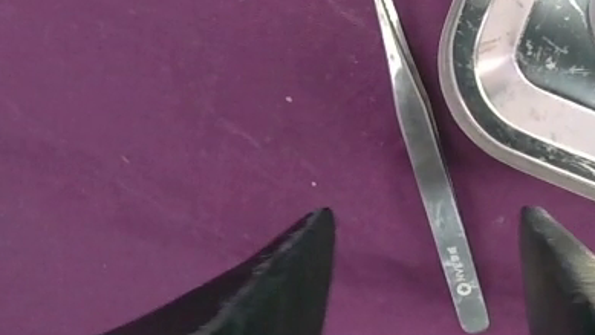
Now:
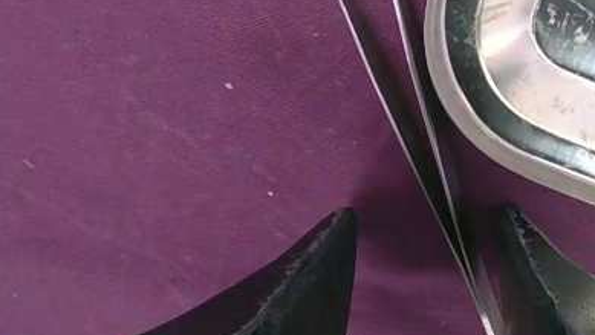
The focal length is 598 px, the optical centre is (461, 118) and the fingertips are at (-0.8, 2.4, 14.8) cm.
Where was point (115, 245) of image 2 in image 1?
[189, 225]
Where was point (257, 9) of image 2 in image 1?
[313, 43]
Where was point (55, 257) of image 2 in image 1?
[140, 234]
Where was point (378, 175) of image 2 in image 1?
[397, 169]
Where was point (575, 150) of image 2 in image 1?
[547, 148]
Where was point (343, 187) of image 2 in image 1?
[370, 179]
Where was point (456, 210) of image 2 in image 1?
[458, 195]
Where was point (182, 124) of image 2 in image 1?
[249, 129]
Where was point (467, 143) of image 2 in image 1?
[467, 141]
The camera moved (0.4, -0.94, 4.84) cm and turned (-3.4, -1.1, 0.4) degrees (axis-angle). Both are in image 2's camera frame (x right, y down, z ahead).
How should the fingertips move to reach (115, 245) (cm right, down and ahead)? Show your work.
In image 1: (189, 225)
Lens distortion: small
Without the rotation = (189, 225) rotated by (3.4, 1.1, -0.4) degrees = (206, 190)
Parallax in x = 206 - 115 = 91 px
Pixels from centre = 206 - 461 = -255 px
Depth = (focal length * move right - pixels from centre * move ahead) / parallax = (598 * 0.4 - (-255) * 4.84) / 91 = (239.2 - (-1234.2)) / 91 = 1473.4 / 91 = 16.2 cm
Right of the camera = (x - centre x) * depth / focal length = (115 - 461) * 16.2 / 598 = -9.4 cm
Down from the camera = (y - centre y) * depth / focal length = (245 - 118) * 16.2 / 598 = 3.4 cm
From the fingertips = (right, down, depth) - fingertips = (-9.4, 3.4, 16.2) - (-0.8, 2.4, 14.8) = (-8.6, 1.0, 1.4) cm
Would closing now pinch that exact spot? no
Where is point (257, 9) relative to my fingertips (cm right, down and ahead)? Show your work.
In image 1: (313, 43)
Lens distortion: small
Without the rotation = (313, 43) rotated by (3.4, 1.1, -0.4) degrees = (323, 8)
Parallax in x = 323 - 257 = 66 px
Pixels from centre = 323 - 461 = -138 px
Depth = (focal length * move right - pixels from centre * move ahead) / parallax = (598 * 0.4 - (-138) * 4.84) / 66 = (239.2 - (-667.92)) / 66 = 907.12 / 66 = 13.7 cm
Right of the camera = (x - centre x) * depth / focal length = (257 - 461) * 13.7 / 598 = -4.7 cm
Down from the camera = (y - centre y) * depth / focal length = (9 - 118) * 13.7 / 598 = -2.5 cm
From the fingertips = (right, down, depth) - fingertips = (-4.7, -2.5, 13.7) - (-0.8, 2.4, 14.8) = (-3.9, -4.9, -1.1) cm
Would closing now pinch that exact spot? no
